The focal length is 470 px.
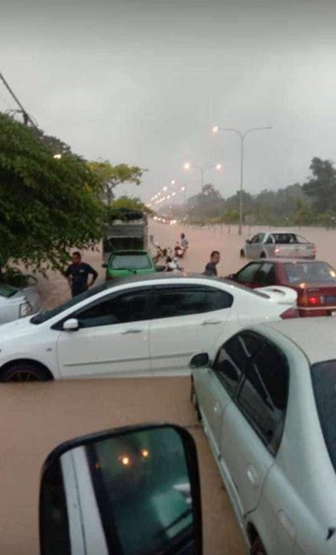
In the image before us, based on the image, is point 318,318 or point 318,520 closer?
point 318,520

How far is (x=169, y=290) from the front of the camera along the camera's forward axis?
17.9ft

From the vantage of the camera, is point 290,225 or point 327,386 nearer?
point 327,386

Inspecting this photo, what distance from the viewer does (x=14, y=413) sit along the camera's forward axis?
4.81 metres

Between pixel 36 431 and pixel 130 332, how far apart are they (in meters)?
1.44

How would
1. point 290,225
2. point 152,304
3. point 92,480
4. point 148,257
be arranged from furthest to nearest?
point 290,225 → point 148,257 → point 152,304 → point 92,480

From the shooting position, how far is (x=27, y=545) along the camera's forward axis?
2.88m

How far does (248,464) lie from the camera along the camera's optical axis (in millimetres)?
2308

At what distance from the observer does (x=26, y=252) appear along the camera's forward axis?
11.0 m

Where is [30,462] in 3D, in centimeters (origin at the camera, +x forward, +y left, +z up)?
(383, 113, -152)

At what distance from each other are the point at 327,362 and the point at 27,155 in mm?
10212

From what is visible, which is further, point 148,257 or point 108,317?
point 148,257

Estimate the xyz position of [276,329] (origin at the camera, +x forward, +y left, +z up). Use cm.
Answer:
(296, -69, -33)

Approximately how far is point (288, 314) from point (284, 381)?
3620mm

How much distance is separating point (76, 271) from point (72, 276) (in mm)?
141

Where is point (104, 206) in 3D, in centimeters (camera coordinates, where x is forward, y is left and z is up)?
(1414, 194, 215)

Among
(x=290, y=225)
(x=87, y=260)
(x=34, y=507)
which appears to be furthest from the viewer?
(x=290, y=225)

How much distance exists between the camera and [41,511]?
1.35 metres

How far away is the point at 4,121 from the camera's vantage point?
1129 centimetres

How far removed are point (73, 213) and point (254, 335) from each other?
936cm

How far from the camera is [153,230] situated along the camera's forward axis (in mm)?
66751

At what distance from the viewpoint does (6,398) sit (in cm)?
509

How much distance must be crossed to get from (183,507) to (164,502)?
0.22 ft
